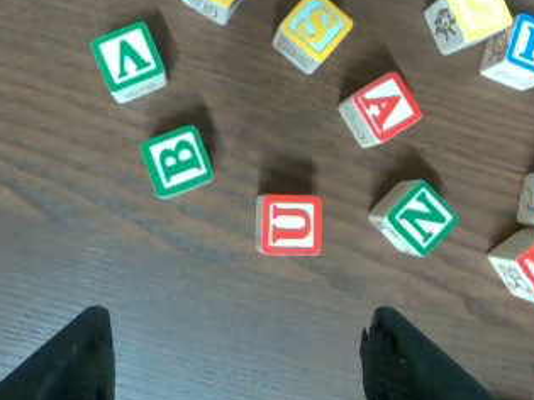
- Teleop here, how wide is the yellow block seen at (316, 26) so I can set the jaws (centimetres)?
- around 3.1 cm
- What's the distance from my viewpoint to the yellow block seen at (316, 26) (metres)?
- around 0.292 m
